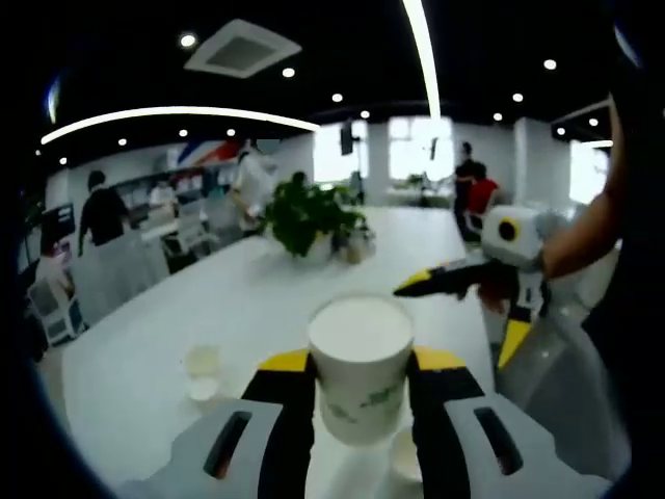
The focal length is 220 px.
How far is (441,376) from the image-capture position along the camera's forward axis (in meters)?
0.072

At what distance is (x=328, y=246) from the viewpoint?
2.698 feet

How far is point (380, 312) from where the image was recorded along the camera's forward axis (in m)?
0.105

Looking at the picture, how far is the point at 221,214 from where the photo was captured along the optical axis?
8.219 ft

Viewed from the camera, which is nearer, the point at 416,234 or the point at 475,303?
the point at 475,303

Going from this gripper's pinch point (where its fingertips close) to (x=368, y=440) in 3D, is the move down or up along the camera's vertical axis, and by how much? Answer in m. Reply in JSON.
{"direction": "down", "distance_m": 0.062}

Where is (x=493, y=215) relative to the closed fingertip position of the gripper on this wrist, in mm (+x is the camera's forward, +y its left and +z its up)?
(91, -160, 96)

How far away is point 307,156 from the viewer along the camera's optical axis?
5722 millimetres

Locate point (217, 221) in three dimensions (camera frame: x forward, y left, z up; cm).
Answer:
(244.4, 177.6, 43.7)

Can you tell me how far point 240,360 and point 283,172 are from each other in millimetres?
6660

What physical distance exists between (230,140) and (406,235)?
19.190 ft

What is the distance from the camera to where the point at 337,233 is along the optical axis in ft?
2.706

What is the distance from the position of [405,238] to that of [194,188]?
5.075 m

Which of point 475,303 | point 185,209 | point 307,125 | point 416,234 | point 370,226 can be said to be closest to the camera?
point 475,303

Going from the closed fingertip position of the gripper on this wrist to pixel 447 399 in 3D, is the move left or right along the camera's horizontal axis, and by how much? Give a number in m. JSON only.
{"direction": "right", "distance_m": 0.034}

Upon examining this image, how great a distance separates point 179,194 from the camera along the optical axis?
11.738 ft

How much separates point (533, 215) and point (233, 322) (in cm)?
63.1

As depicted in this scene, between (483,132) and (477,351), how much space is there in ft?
17.888

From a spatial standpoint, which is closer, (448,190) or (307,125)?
(448,190)

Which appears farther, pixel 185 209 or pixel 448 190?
pixel 448 190

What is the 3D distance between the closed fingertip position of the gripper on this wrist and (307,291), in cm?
53.6

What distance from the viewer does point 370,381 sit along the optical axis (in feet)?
0.271

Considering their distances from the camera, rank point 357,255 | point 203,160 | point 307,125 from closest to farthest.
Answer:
1. point 357,255
2. point 203,160
3. point 307,125

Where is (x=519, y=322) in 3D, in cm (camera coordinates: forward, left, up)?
(15.6, -15.1, -6.2)

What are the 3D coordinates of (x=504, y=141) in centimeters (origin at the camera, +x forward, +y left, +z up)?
(377.1, -346.8, 264.1)

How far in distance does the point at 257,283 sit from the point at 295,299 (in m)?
0.193

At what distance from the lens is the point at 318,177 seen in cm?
578.4
